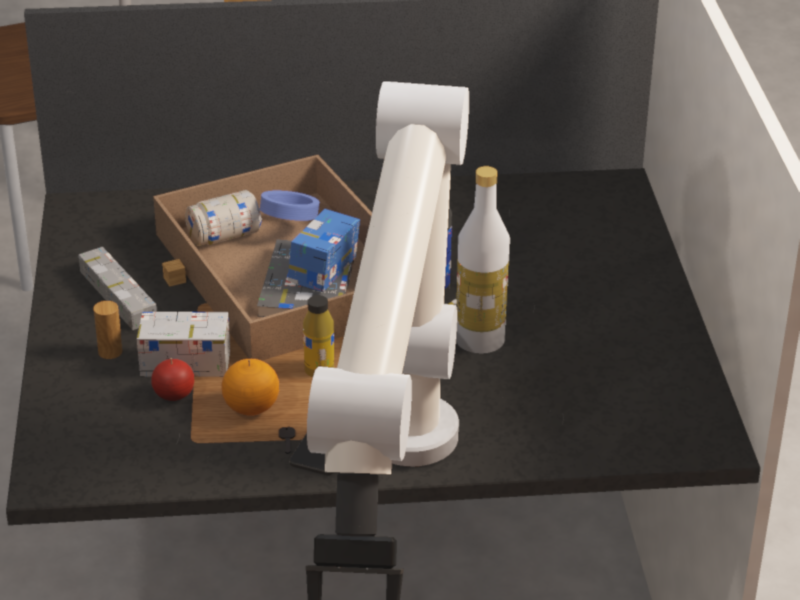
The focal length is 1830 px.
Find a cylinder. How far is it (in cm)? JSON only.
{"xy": [108, 329], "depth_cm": 274.9}
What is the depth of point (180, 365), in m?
2.68
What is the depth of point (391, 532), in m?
3.51
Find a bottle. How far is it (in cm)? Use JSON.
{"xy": [318, 335], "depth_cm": 269.9}
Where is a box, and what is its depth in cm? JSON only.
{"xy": [116, 285], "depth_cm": 288.0}
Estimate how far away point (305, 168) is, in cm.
312.9
